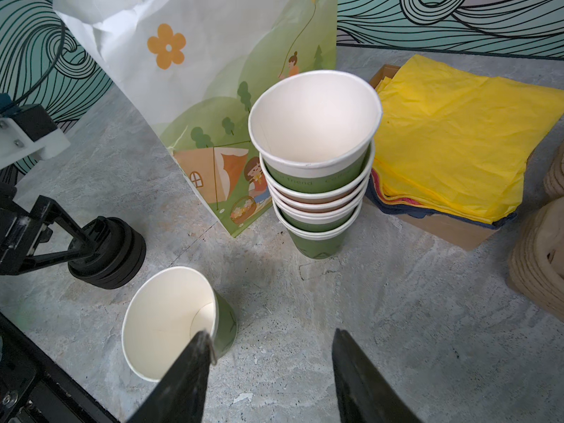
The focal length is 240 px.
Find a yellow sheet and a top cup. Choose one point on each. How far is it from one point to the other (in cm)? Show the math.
Yellow sheet: pixel (464, 125), depth ≈ 32.4 cm
Top cup: pixel (315, 116), depth ≈ 19.8 cm
Gap across the image ≈ 23.0 cm
Depth gap = 32.4 − 19.8 = 12.6 cm
Distance = √(gap across the image² + depth gap²) = √(23.0² + 12.6²) = 26.2 cm
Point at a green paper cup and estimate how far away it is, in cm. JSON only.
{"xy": [176, 306], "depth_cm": 27.7}
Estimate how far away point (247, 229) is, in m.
0.36
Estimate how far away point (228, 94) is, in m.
0.21
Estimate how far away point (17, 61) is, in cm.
49.9
